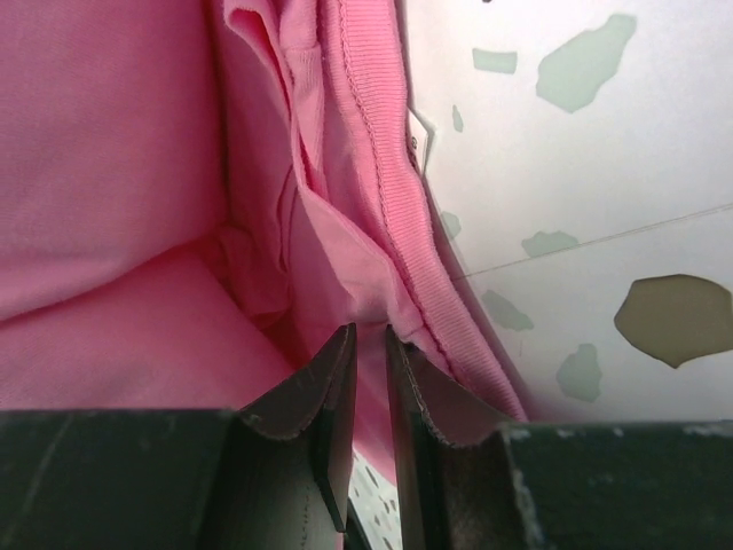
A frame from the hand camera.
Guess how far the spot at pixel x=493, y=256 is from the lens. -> The spot at pixel x=493, y=256 sits about 9.7 cm away.
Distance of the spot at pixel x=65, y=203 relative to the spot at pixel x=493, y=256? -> 12.0 cm
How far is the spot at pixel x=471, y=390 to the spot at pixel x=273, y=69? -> Around 9.8 cm.
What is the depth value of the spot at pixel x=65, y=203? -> It's roughly 12.9 cm from the lens.
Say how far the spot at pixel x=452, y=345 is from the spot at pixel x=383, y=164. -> Close to 4.7 cm.
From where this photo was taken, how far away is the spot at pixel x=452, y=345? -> 11.2 cm.
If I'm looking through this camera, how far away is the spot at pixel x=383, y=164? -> I'd estimate 10.7 cm.
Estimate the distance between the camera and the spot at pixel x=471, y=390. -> That's 11.3 cm.
